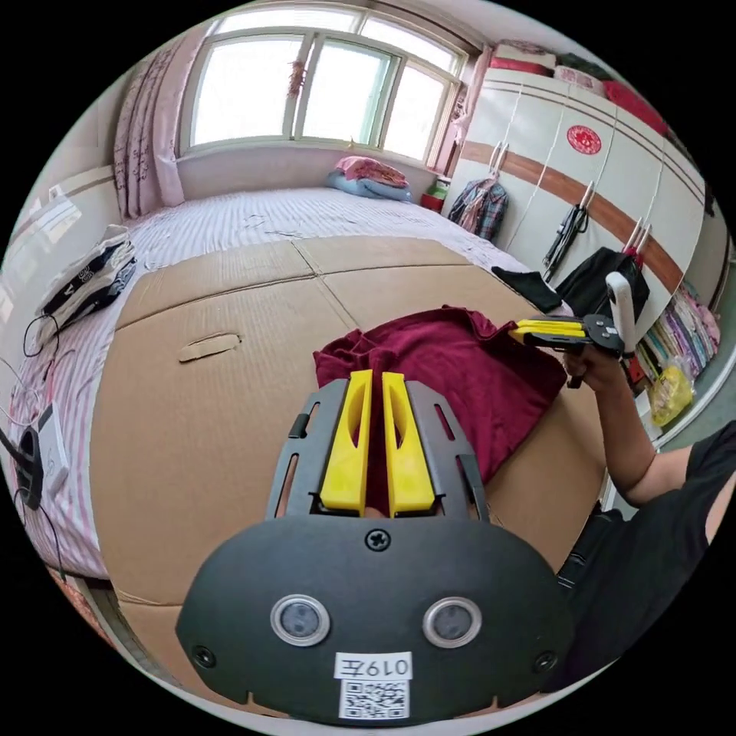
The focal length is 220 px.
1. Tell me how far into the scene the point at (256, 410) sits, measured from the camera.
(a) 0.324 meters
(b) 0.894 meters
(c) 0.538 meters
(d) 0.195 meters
a
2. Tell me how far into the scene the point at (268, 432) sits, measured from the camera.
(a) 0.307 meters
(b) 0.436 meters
a
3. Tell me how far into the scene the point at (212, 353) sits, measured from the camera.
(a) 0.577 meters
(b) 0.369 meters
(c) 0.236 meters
b
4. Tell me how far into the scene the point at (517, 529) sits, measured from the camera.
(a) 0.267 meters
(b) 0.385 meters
a
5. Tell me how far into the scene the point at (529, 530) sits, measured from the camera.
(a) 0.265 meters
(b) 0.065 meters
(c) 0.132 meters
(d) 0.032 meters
a
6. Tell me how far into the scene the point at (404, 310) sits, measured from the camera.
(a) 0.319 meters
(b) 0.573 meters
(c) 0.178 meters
b
